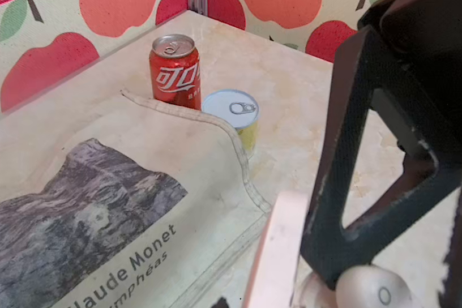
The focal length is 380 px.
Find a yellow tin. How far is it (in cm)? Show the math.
Pixel: (233, 115)
Edge pixels: (215, 92), (256, 132)
Size in the image = sqrt((256 - 215)^2 + (132 - 92)^2) = 57 px
Actual size: about 7.7 cm
Depth = focal length * actual size / size in the image = 380 * 7.7 / 57 = 51.3 cm
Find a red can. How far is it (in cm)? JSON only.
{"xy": [175, 72], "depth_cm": 47.5}
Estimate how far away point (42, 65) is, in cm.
61.4
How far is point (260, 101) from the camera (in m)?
0.605
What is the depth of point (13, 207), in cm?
36.3
